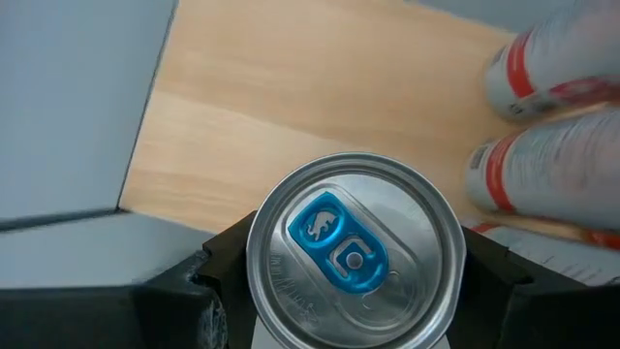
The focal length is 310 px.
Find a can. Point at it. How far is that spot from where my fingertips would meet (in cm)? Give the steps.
Where the fingertips would meet: pixel (341, 232), depth ≈ 11.0 cm
Can: pixel (554, 71), depth ≈ 15.9 cm
Ahead = object depth - fingertip depth = 15.9 - 11.0 = 4.9 cm
Right of the fingertips ≈ 11.4 cm
Down from the fingertips ≈ -7.3 cm
Straight-line distance = √(ahead² + right² + down²) = √(4.9² + 11.4² + (-7.3)²) = 14.4 cm
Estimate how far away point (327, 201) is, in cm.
7.8
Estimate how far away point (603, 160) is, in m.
0.12
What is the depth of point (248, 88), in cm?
21.7
